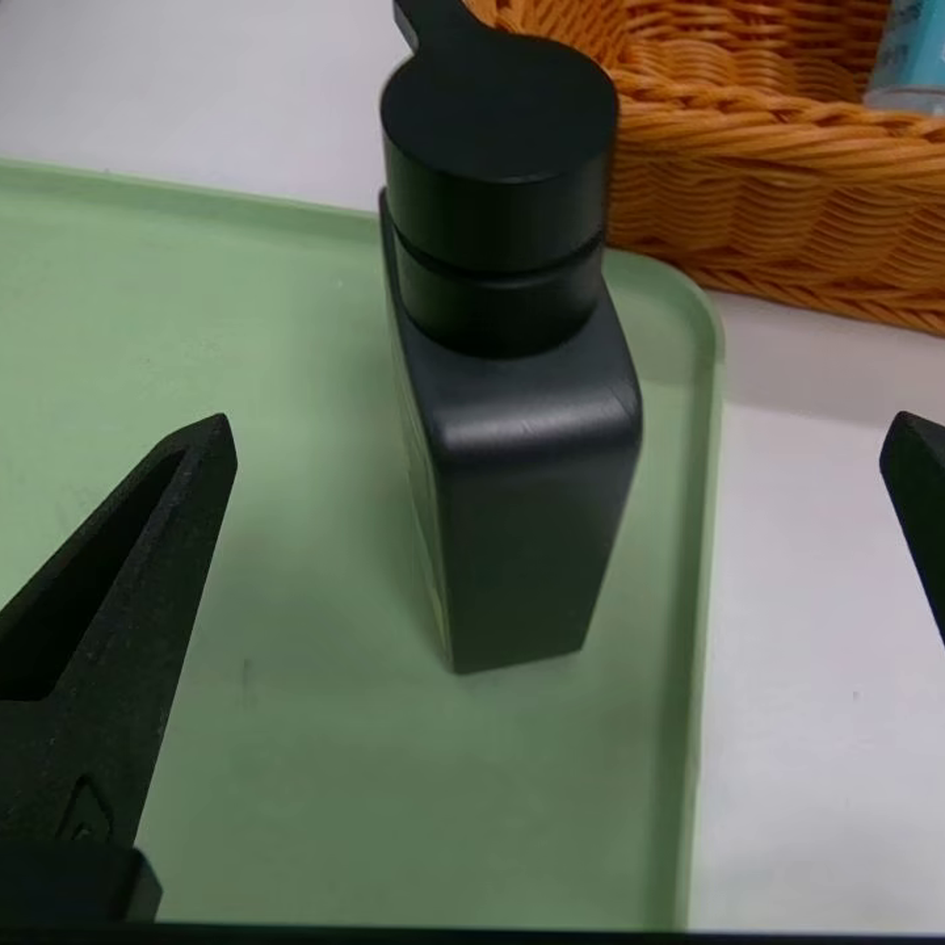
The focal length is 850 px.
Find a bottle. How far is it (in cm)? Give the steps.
Pixel: (519, 382)
Endpoints: (394, 339), (617, 321)
Apparent size = √((617 − 394)² + (339 − 321)²) = 224 px
Physical size ≈ 3.6 cm
Depth = focal length × physical size / apparent size = 850 × 3.6 / 224 = 13.7 cm
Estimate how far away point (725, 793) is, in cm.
20.0
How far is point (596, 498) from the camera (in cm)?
14.2
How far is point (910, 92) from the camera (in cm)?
25.2
